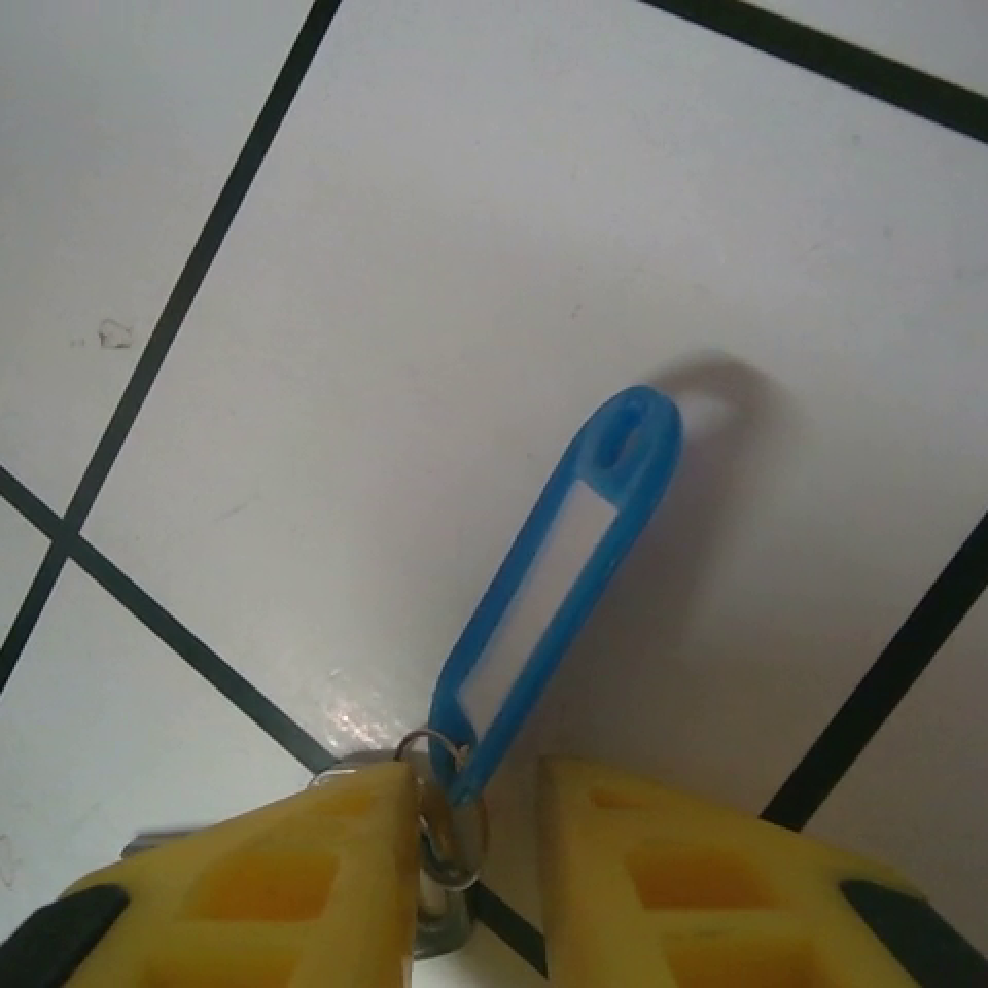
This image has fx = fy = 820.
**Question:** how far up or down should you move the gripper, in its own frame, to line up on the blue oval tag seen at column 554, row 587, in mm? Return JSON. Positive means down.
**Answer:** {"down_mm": -21}

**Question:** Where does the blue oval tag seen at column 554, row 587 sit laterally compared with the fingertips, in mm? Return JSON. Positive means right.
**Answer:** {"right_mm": 9}

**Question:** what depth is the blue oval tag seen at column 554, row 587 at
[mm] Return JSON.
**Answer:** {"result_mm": 94}

